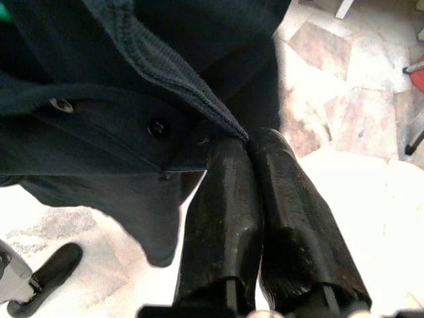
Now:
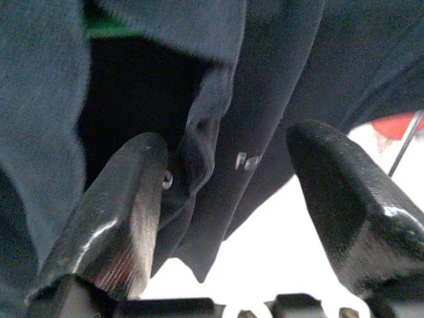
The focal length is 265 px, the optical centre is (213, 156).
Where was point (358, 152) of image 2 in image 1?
on the gripper
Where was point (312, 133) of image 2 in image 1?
on the gripper
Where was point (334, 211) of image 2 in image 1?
on the gripper
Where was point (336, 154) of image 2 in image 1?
on the gripper
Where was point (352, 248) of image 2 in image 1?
on the gripper
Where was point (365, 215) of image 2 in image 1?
on the gripper
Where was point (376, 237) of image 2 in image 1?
on the gripper
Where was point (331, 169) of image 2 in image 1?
on the gripper
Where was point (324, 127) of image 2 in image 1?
on the gripper
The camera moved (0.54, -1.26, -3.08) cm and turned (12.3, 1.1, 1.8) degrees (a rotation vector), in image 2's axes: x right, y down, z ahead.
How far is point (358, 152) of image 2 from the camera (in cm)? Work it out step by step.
Same point in image 1: it moves with the camera, so can't triangulate
Estimated depth: about 6.8 cm
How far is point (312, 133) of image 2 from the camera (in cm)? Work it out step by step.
Same point in image 1: it moves with the camera, so can't triangulate
Estimated depth: about 8.3 cm
